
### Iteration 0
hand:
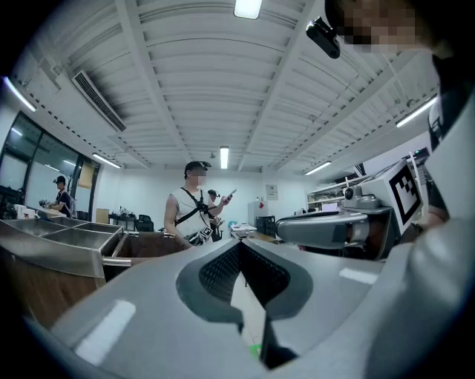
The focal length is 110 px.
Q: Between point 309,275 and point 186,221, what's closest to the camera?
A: point 309,275

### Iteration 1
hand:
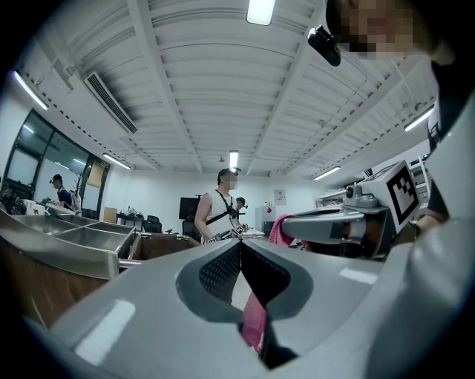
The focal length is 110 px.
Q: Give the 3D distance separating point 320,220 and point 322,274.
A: 73 mm
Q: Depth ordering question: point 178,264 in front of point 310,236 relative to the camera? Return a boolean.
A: true

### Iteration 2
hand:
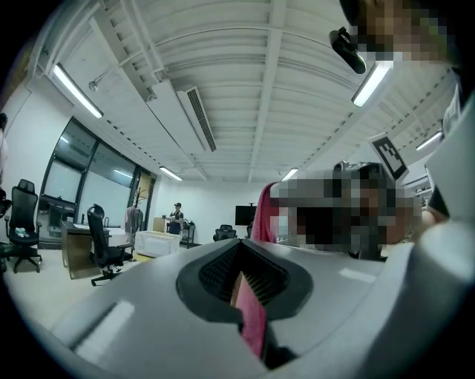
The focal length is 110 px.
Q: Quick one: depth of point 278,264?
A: 62 mm
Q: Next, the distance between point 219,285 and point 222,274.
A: 9 mm
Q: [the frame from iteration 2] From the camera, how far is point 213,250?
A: 80 mm
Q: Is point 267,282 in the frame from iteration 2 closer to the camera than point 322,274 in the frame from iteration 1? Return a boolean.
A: false
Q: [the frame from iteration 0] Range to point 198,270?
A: 55 mm
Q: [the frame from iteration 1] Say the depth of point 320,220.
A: 101 mm
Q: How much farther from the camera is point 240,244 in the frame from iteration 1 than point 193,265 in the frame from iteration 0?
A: 40 mm
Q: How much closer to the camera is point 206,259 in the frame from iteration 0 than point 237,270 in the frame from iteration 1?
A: 28 mm
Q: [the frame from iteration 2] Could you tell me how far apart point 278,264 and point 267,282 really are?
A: 21 mm
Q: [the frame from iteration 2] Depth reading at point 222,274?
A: 76 mm
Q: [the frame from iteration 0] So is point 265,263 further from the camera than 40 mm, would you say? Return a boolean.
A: true
